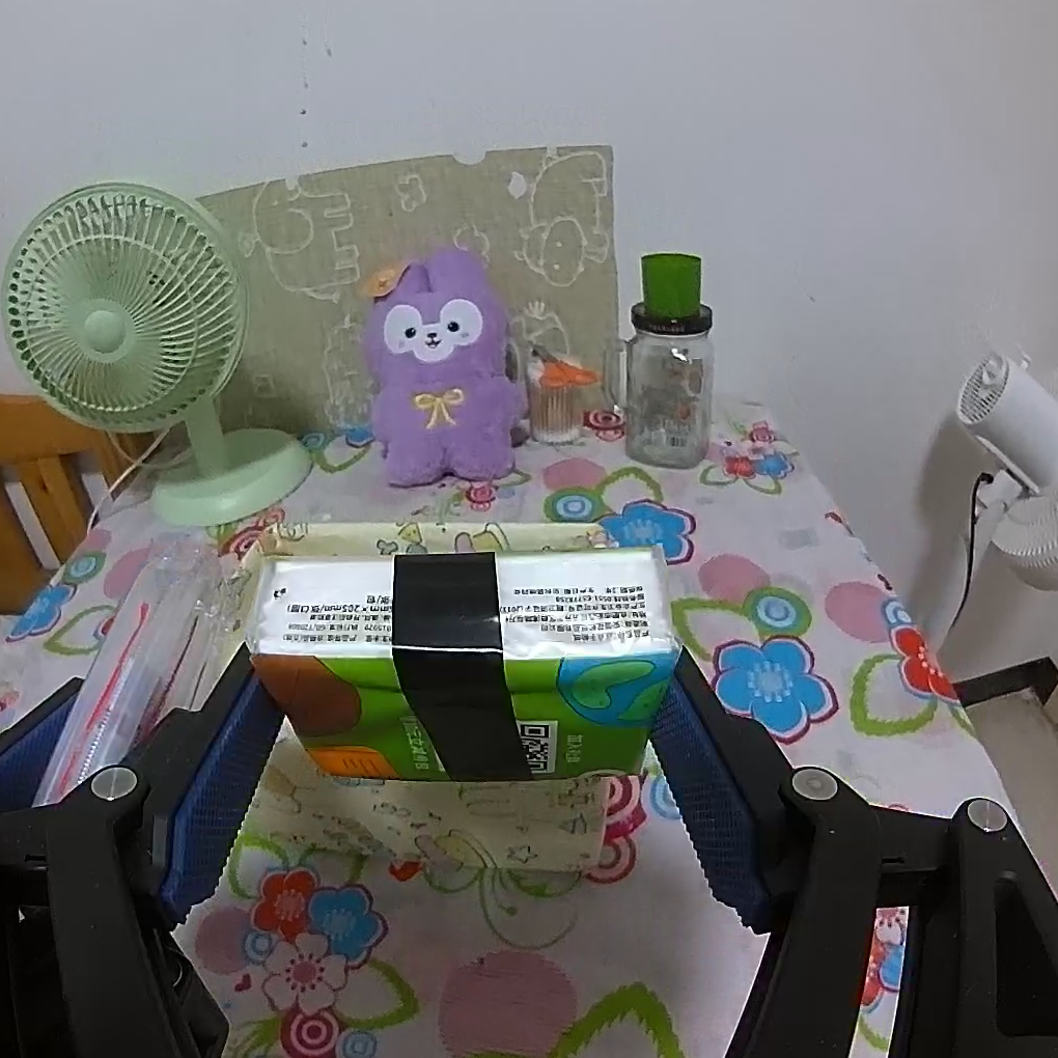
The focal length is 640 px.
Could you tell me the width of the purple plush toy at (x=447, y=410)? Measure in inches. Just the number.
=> 4.8
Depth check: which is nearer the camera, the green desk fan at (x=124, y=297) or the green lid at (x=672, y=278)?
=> green desk fan
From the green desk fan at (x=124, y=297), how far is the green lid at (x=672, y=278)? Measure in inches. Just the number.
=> 16.9
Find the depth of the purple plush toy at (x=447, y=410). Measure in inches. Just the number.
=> 21.8
